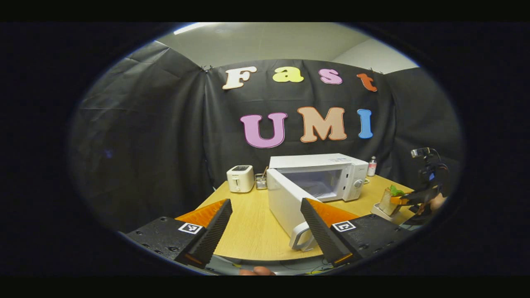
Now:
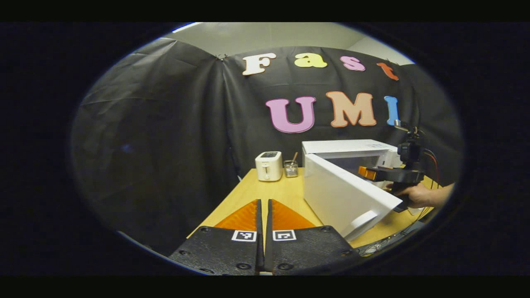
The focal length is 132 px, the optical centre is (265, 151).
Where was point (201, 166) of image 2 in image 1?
[177, 176]
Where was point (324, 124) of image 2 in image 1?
[294, 139]
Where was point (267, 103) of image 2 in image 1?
[242, 119]
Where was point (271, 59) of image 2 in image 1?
[251, 73]
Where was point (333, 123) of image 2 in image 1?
[302, 138]
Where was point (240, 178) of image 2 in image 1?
[215, 189]
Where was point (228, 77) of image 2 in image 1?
[209, 90]
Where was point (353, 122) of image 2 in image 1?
[323, 137]
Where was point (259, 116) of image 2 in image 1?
[234, 131]
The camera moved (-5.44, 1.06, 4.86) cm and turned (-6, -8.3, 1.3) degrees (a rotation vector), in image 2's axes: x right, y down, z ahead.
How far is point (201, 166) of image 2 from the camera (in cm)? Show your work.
Same point in image 1: (177, 176)
Lens distortion: too large to triangulate
Depth ~ 66.1 cm
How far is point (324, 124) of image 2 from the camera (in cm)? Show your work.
Same point in image 1: (294, 139)
Lens distortion: too large to triangulate
Depth ~ 75.4 cm
